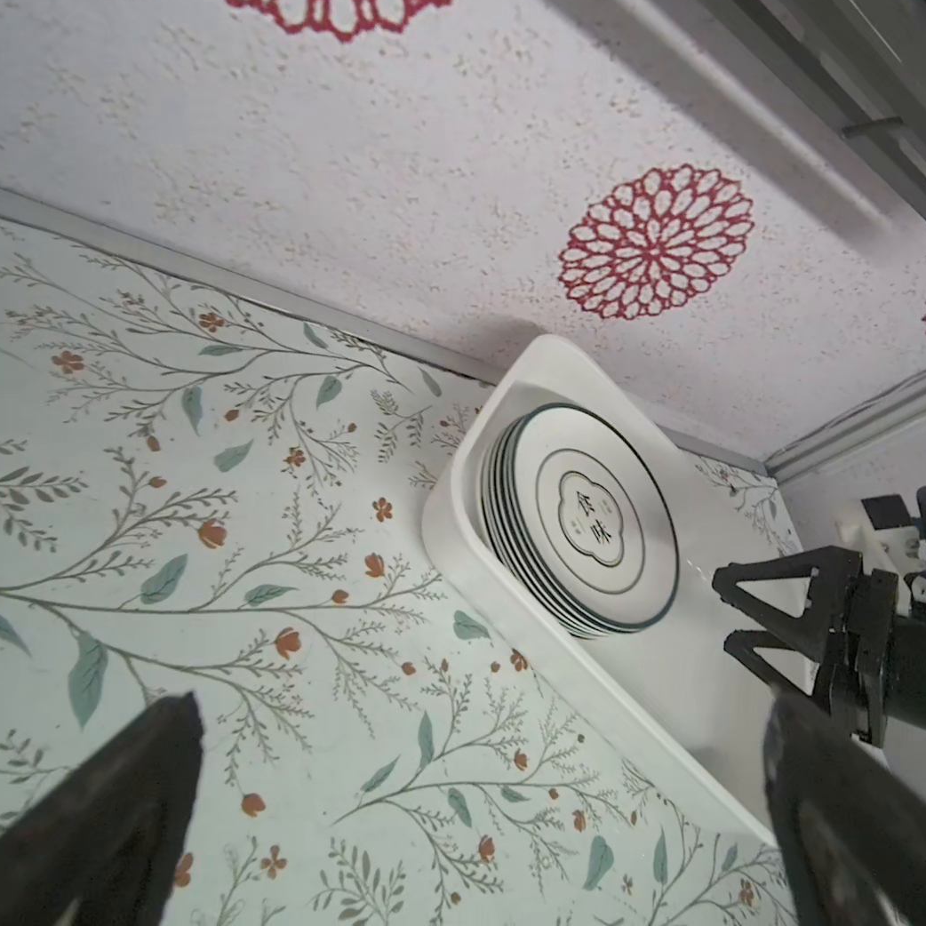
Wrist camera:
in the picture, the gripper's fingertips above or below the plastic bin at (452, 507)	below
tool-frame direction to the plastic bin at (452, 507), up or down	down
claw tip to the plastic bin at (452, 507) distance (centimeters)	28
